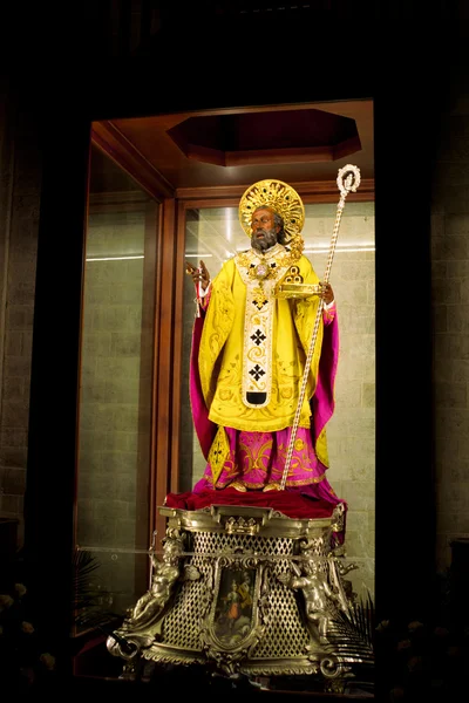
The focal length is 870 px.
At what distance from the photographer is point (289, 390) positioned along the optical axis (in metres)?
4.44

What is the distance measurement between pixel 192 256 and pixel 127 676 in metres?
2.57

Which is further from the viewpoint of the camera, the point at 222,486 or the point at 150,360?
the point at 150,360

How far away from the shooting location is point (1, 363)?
4.14 metres

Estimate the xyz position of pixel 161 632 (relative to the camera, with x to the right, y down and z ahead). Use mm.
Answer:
(-326, 1249, 3867)

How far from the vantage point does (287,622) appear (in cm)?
376

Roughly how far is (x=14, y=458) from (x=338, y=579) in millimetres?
1614

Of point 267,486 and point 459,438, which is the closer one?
point 459,438

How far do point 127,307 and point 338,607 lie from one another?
2047 millimetres

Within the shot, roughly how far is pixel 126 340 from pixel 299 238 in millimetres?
1136

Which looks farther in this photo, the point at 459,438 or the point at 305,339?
the point at 305,339

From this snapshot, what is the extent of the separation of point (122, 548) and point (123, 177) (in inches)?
79.0

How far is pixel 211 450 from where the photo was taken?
4.50 meters

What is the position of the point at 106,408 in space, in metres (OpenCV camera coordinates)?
(-0.68, 0.30, 4.61)

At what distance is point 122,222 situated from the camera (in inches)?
189

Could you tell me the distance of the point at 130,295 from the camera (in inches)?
196

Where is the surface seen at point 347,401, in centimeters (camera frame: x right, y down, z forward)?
(67, 29, 511)

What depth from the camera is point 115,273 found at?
4.71m

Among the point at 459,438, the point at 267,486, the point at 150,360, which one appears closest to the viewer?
the point at 459,438

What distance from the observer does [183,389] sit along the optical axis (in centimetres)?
529

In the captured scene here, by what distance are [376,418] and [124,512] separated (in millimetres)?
1744

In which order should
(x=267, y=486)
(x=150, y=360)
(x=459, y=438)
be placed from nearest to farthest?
1. (x=459, y=438)
2. (x=267, y=486)
3. (x=150, y=360)

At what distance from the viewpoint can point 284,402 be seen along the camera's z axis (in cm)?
443
